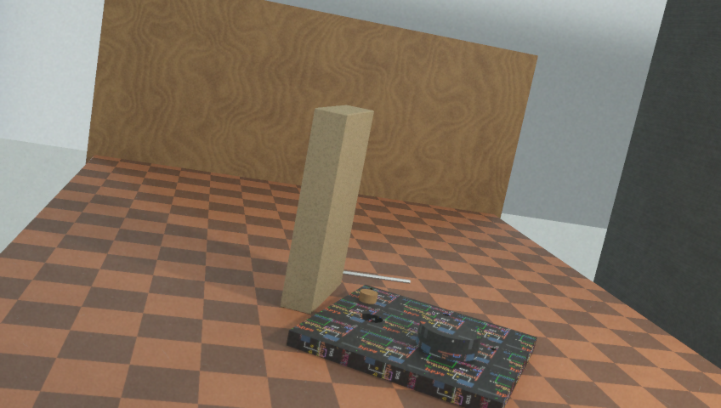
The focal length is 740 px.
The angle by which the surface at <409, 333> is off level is 0 degrees.
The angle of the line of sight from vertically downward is 79 degrees.
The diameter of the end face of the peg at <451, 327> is 4.7 cm.
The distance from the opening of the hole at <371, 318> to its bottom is 0.5 cm.
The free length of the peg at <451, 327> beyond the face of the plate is 1.6 cm.
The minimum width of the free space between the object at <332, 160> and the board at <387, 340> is 1.4 cm.
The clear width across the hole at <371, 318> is 1.9 cm.
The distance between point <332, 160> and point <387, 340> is 14.5 cm.
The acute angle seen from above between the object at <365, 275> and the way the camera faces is 80 degrees.
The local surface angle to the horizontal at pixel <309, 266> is 90 degrees.
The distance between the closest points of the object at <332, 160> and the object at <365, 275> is 0.5 cm.
